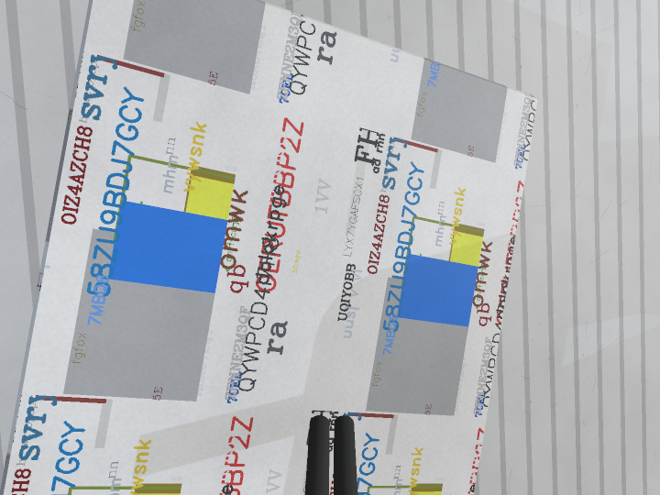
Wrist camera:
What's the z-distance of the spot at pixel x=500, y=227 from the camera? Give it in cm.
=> 16.4
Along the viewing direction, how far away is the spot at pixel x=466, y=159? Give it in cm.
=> 15.8
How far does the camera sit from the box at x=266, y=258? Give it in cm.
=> 13.7
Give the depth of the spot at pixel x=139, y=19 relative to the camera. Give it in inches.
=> 4.9
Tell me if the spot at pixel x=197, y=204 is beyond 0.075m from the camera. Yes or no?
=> yes
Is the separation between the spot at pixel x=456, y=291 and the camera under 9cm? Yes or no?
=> no
